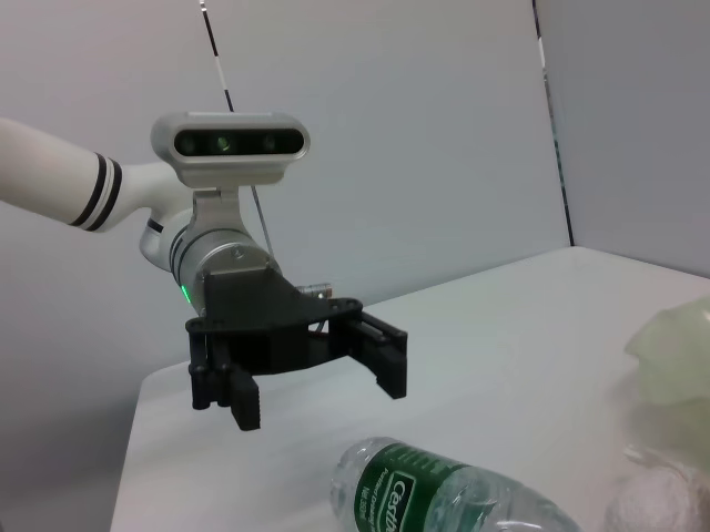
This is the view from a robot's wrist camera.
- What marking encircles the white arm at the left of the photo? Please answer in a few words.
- Black bands
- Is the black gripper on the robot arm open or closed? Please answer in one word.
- Open
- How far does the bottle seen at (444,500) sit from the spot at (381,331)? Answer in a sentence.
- The 3D distance between the spot at (381,331) and the bottle seen at (444,500) comes to 0.089 m.
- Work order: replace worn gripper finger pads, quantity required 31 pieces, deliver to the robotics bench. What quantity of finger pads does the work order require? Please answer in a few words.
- 31 pieces
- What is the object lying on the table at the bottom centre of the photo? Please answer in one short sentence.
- It is a clear plastic bottle with a green label.
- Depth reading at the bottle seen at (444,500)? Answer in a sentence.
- The bottle seen at (444,500) has a depth from the camera of 0.336 m.
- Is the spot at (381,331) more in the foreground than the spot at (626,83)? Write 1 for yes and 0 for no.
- 1
